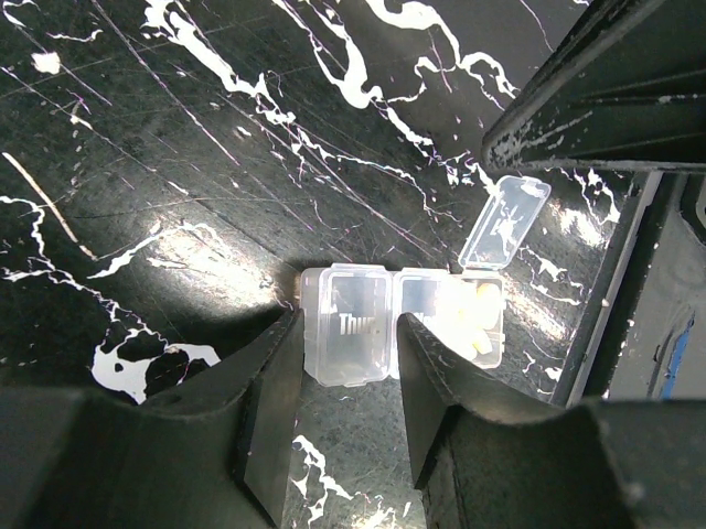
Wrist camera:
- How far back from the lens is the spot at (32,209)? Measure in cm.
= 11.8
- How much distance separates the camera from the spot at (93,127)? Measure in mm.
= 125
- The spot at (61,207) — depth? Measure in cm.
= 12.2
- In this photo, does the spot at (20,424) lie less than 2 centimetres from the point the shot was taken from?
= Nope
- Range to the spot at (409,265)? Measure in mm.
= 182
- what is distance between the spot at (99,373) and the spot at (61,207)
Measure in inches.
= 1.9
